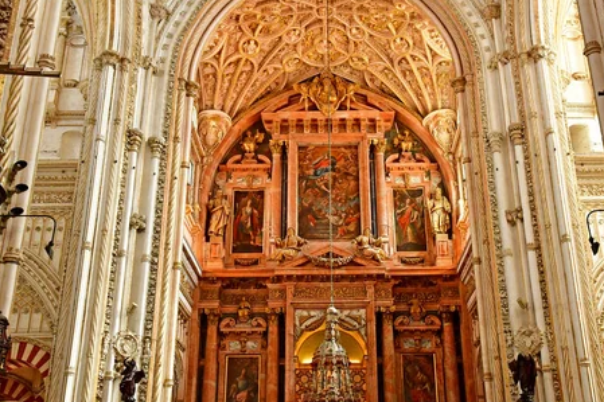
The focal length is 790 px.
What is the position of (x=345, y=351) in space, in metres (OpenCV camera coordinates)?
(1.11, 3.87, 20.47)

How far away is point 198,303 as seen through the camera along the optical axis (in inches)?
882

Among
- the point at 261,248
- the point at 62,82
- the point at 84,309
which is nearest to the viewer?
the point at 84,309

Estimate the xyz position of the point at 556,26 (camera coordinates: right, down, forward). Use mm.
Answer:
(5440, -3742, 16726)

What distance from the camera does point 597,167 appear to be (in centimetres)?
1721

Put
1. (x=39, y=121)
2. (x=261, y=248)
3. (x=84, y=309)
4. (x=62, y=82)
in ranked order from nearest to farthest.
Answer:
(x=39, y=121)
(x=84, y=309)
(x=62, y=82)
(x=261, y=248)

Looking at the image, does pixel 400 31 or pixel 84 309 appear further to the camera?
pixel 400 31

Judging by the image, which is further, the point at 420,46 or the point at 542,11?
the point at 420,46

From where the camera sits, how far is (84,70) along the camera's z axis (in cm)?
2007

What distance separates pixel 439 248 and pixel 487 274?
7.17 m

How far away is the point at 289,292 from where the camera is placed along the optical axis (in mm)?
22324

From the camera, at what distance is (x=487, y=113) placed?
16.3 meters

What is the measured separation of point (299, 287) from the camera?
22.5m

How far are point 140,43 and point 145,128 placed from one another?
1.87 m

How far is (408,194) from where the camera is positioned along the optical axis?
24055mm

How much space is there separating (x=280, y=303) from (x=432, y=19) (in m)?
8.96

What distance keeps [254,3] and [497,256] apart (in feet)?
33.1

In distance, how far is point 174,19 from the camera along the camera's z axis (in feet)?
57.7

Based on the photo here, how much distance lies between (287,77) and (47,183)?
9058 millimetres

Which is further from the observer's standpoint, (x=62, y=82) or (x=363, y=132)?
(x=363, y=132)

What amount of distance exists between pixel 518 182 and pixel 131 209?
733 centimetres

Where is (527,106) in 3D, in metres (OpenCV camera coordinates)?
(4.34, -1.81, 15.08)

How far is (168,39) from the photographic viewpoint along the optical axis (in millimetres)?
17389
